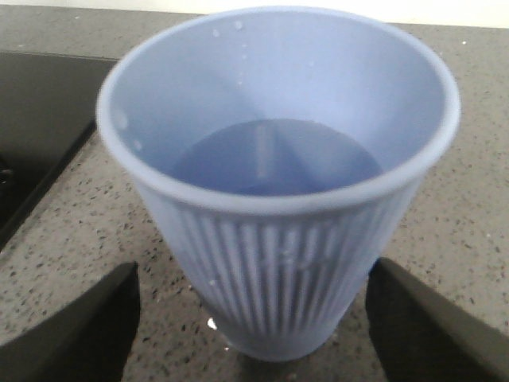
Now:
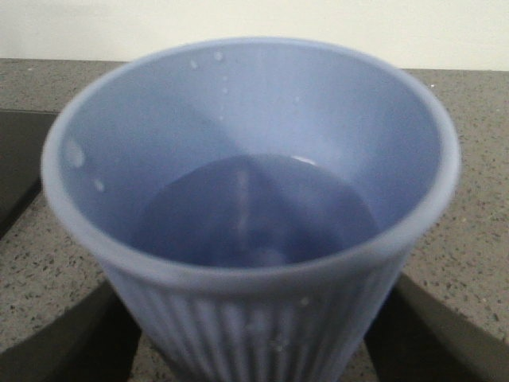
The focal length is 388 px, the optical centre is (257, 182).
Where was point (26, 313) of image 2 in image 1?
[92, 226]
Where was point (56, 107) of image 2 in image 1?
[104, 54]
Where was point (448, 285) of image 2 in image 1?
[458, 221]
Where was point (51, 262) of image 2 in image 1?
[110, 187]
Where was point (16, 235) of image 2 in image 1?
[78, 165]
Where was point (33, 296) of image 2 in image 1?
[97, 214]
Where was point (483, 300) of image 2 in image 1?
[487, 235]
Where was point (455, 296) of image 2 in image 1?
[462, 230]
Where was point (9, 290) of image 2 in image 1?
[77, 208]
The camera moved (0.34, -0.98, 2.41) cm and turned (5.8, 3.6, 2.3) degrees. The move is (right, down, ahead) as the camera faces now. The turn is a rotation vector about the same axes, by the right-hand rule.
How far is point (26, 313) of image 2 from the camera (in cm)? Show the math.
Same point in image 1: (92, 226)
Lens distortion: small
Corrected for the turn = (92, 226) rotated by (-5.8, -3.6, -2.3) degrees = (62, 276)
Shift in y = 276 - 313 = -37 px
Pixels from centre = 276 - 182 = 94 px
Depth = (focal length * move down - pixels from centre * move ahead) / shift = (388 * (-0.98) - 94 * 2.41) / (-37) = (-380.24 - 226.54) / (-37) = -606.78 / (-37) = 16.4 cm
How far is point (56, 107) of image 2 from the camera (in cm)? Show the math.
Same point in image 1: (104, 54)
Lens distortion: small
Corrected for the turn = (104, 54) rotated by (-5.8, -3.6, -2.3) degrees = (75, 100)
Shift in x = 75 - 56 = 19 px
Pixels from centre = 75 - 257 = -182 px
Depth = (focal length * move right - pixels from centre * move ahead) / shift = (388 * 0.34 - (-182) * 2.41) / 19 = (131.92 - (-438.62)) / 19 = 570.54 / 19 = 30.0 cm
